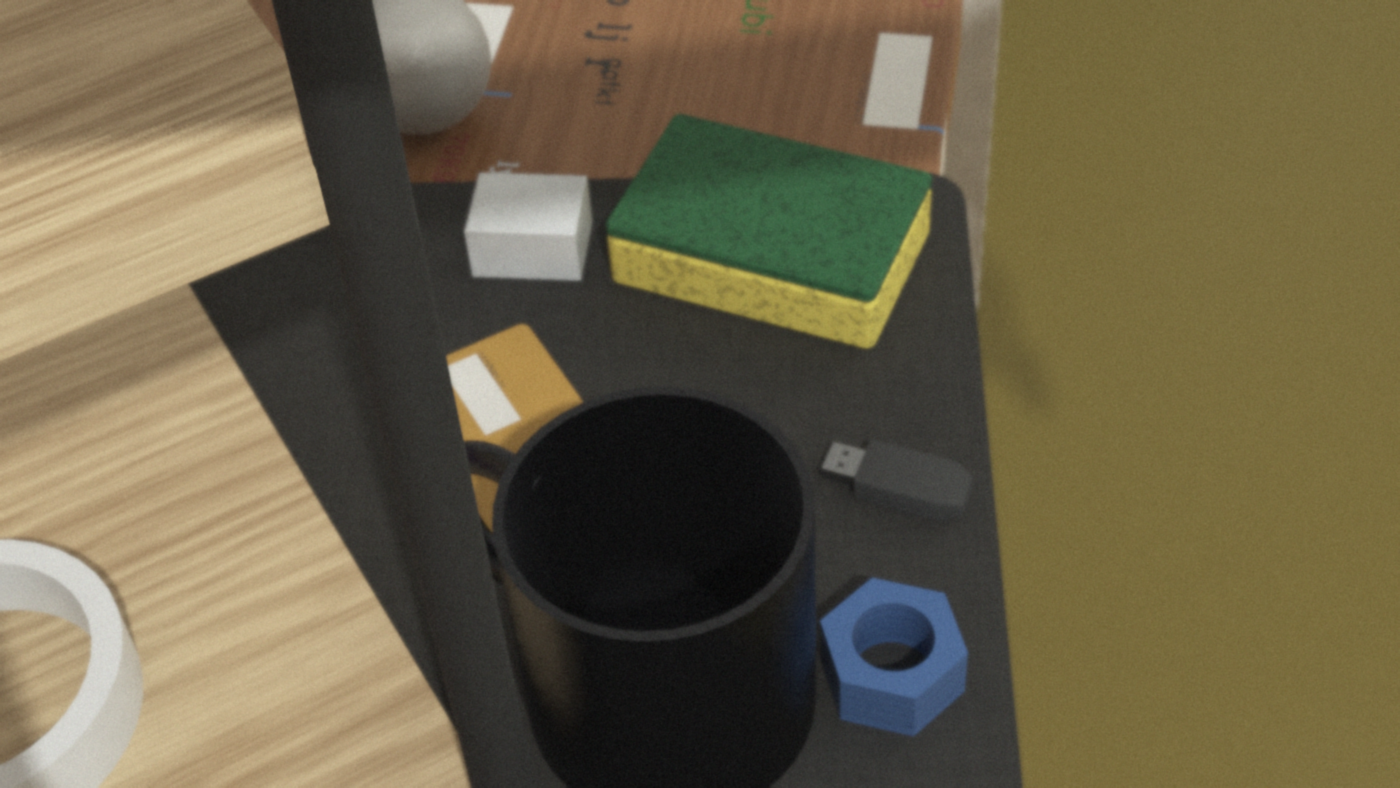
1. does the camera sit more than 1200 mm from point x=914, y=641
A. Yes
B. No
B
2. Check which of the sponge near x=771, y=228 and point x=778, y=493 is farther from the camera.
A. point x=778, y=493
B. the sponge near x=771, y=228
B
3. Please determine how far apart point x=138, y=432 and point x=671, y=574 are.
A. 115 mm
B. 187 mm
B
